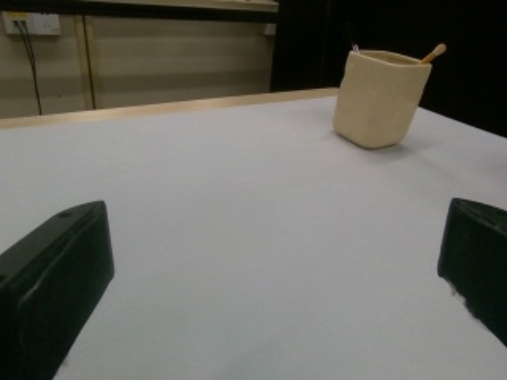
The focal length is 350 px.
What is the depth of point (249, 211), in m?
0.305
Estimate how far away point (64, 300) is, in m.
0.066
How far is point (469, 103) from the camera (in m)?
1.022
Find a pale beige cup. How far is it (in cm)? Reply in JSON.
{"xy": [384, 81], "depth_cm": 40.3}
